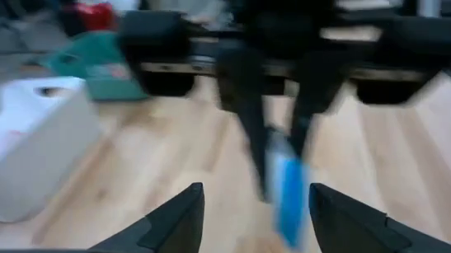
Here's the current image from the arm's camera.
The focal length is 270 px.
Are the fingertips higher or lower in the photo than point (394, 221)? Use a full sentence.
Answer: In the photo, the fingertips appear higher than point (394, 221).
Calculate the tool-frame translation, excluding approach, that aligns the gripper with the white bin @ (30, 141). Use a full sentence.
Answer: The sideways and vertical offset from the gripper's axis to the white bin @ (30, 141) is 9.3 inches to the left and 1.5 inches down.
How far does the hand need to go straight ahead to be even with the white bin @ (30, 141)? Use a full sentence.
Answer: To be level with the white bin, the gripper must still advance 7.1 inches.
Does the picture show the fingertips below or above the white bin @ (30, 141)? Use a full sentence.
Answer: The fingertips appear below the white bin @ (30, 141) in the picture.
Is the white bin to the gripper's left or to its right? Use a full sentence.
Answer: With the gripper as reference, the white bin sits to the left.
